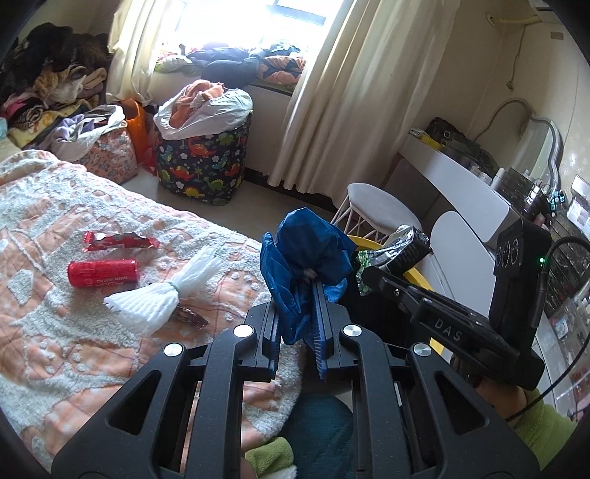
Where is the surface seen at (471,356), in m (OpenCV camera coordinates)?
(0.099, 0.068, 0.083)

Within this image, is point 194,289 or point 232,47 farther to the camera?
point 232,47

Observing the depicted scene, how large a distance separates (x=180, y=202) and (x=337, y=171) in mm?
921

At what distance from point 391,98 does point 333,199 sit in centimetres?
72.5

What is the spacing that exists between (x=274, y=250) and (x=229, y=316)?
0.514 ft

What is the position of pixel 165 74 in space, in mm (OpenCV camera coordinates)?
(-880, -1095, 1068)

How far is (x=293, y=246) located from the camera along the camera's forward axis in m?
0.12

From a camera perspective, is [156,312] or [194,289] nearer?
[156,312]

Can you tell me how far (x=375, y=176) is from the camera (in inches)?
50.54

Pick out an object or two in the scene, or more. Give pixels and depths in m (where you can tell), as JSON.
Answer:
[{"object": "dinosaur-print basket", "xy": [201, 166], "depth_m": 0.995}, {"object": "white foam net sleeve", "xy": [162, 299]}, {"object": "bed", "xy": [74, 332]}, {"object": "red can", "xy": [102, 272], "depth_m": 0.174}, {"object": "crumpled blue plastic bag", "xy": [302, 251], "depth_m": 0.116}, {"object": "red wrapper", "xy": [120, 241], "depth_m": 0.224}]

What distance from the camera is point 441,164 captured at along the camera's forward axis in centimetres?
77.2

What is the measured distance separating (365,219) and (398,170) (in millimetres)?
722

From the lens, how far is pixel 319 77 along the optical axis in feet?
3.12

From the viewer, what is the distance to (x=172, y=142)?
2.966ft

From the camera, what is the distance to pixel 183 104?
2.767 ft

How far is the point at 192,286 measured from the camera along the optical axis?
21.0 centimetres

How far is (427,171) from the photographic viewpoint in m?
0.88

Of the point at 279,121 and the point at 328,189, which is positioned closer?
the point at 279,121
